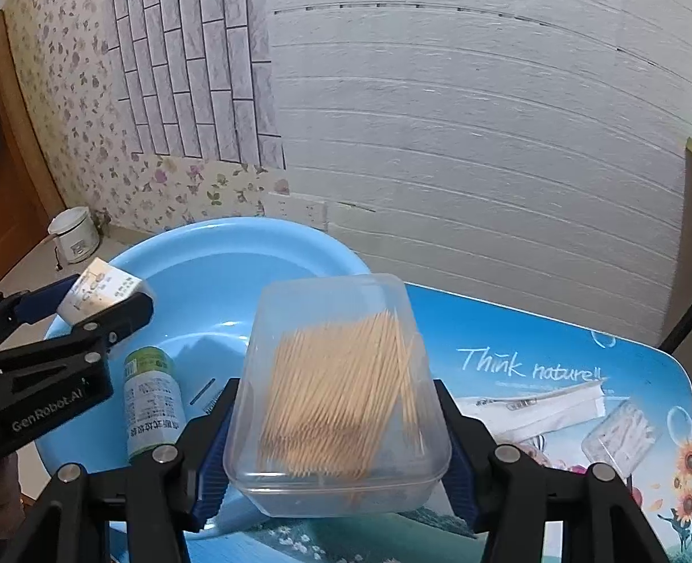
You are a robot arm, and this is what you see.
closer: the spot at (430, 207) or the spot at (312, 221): spot at (430, 207)
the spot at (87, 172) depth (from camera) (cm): 123.1
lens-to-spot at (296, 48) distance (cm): 62.1
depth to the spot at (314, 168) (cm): 82.2
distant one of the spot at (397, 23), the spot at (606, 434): spot at (397, 23)
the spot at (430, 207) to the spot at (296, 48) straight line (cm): 46.8
